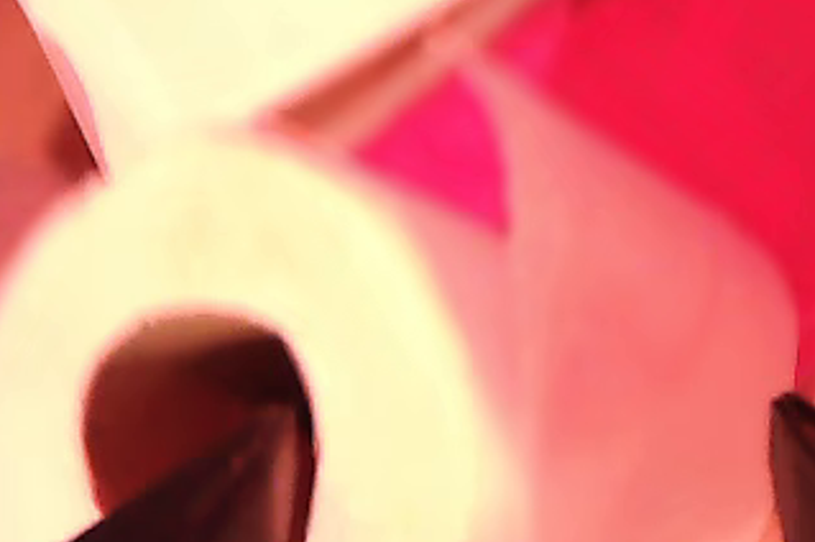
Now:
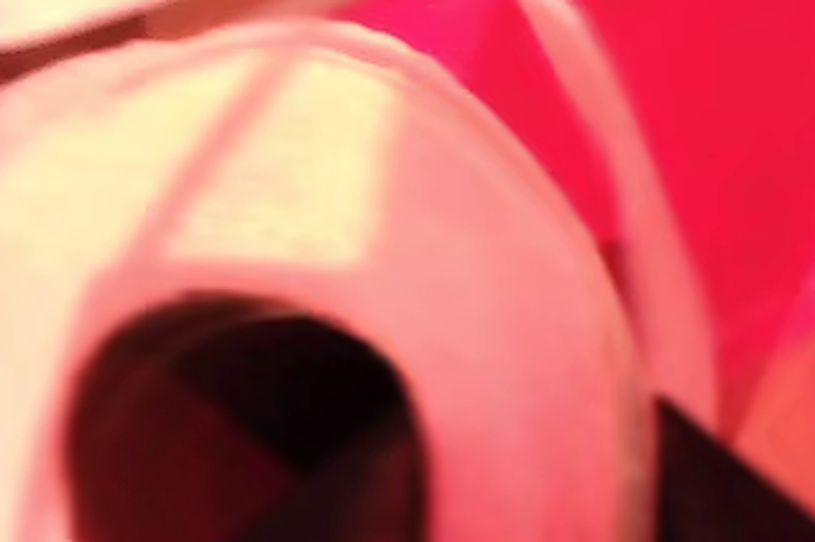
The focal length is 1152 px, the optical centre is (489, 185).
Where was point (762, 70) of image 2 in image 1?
[793, 93]
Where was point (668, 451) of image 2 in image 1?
on the gripper
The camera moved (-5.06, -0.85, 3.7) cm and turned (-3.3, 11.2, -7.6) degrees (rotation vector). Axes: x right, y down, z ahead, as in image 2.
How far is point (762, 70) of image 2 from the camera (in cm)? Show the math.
Same point in image 1: (793, 93)
Lens distortion: small
With the camera's turn undone = (793, 93) rotated by (3.3, -11.2, 7.6) degrees = (576, 55)
Shift in x = 576 - 762 = -186 px
Pixels from centre = 576 - 489 = 87 px
Depth = (focal length * move right - pixels from centre * move ahead) / shift = (1152 * (-5.06) - 87 * 3.7) / (-186) = (-5829.12 - 321.9) / (-186) = -6151.02 / (-186) = 33.1 cm
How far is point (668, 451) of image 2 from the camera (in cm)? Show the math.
Same point in image 1: it moves with the camera, so can't triangulate
Depth by eye ~ 11.6 cm
